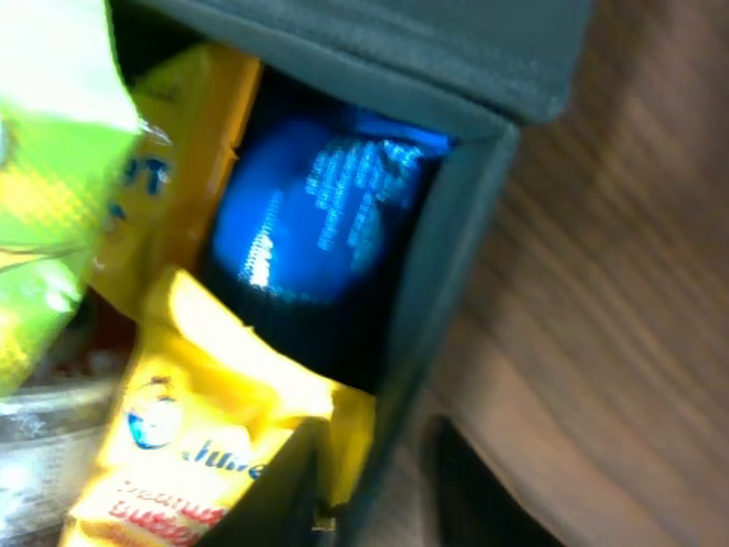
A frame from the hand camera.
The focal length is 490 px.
### Quick one: the spot at column 555, row 278 or the spot at column 261, row 371, which is farther out from the camera?
1. the spot at column 261, row 371
2. the spot at column 555, row 278
2

